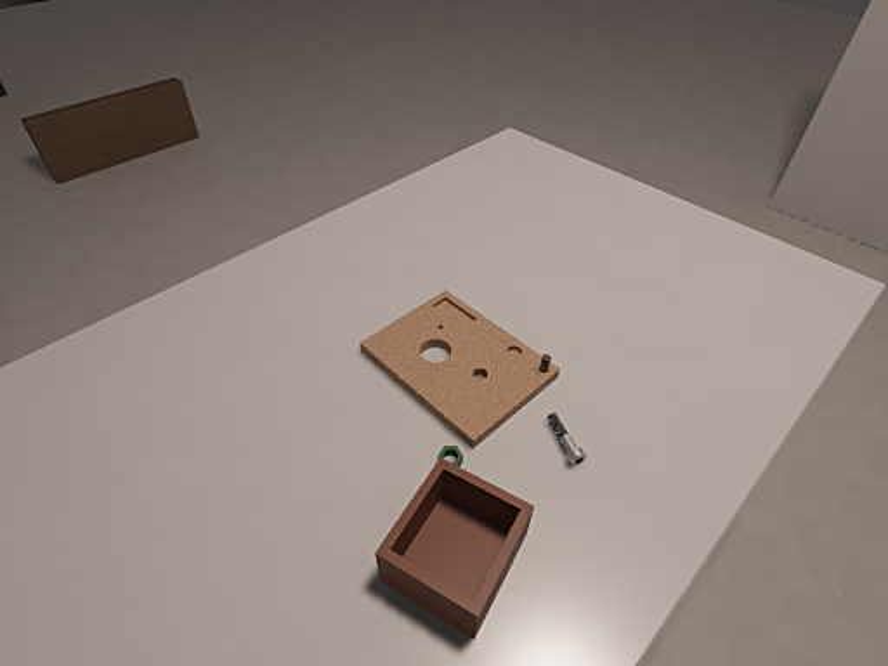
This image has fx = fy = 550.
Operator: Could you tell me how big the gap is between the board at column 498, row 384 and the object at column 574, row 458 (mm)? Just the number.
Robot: 26
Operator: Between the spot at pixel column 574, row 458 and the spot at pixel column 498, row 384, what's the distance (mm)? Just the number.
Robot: 101
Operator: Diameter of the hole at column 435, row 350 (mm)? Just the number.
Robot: 32
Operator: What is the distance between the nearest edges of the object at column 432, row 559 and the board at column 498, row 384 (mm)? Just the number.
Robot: 47
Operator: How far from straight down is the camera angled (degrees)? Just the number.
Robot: 45
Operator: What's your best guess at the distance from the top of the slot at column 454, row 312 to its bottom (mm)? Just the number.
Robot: 5
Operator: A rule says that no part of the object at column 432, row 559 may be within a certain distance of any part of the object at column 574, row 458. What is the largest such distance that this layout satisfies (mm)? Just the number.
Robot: 75
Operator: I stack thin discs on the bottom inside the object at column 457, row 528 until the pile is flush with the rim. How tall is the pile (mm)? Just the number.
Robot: 40
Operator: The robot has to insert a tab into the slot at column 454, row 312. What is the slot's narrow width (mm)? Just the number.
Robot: 21
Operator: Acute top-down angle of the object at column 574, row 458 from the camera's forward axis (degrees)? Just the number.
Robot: 20
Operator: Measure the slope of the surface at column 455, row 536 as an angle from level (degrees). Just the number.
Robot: 0
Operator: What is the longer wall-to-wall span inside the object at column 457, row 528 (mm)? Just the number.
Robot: 73
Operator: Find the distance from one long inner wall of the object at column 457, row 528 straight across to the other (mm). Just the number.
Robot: 65
